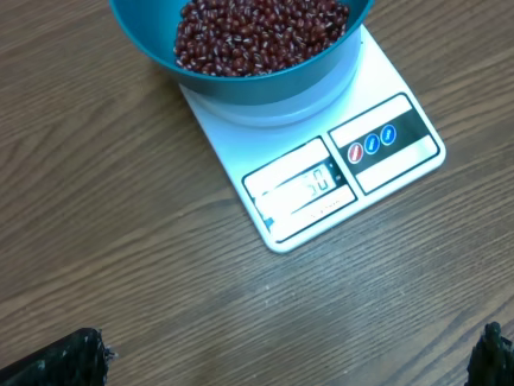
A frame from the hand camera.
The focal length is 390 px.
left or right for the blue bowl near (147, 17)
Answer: Left, as far as I can tell.
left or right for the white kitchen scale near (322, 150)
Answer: Right, as far as I can tell.
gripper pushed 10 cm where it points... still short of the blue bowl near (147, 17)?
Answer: Yes
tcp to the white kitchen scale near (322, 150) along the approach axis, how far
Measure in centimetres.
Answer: 20.6 cm forward.
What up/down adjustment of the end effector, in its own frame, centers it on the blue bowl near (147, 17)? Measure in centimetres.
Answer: It's 7.8 cm up.
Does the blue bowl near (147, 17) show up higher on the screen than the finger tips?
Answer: Yes.
